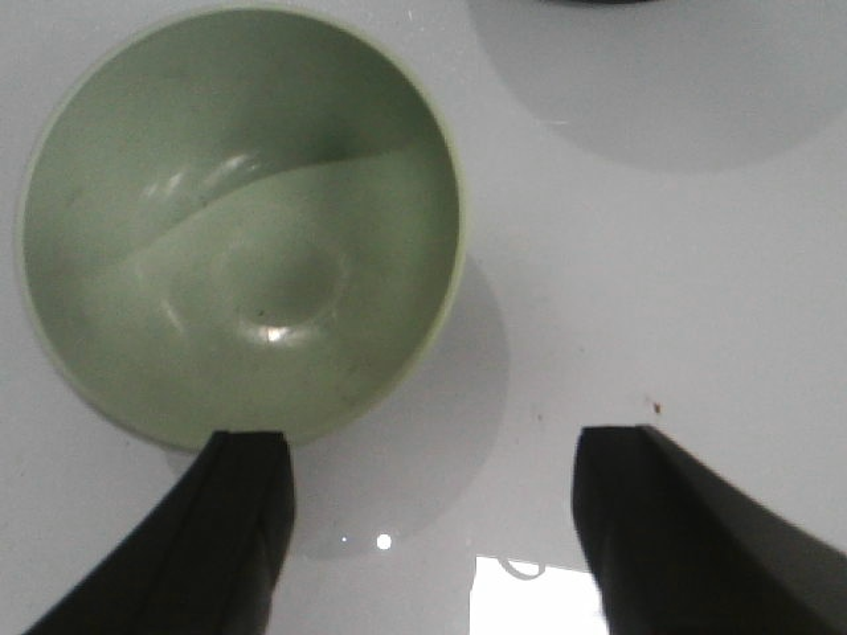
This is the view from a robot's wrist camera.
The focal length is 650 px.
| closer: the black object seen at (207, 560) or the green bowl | the black object |
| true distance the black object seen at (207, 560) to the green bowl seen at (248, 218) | 7.8 inches |
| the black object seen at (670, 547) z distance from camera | 3.3 inches |
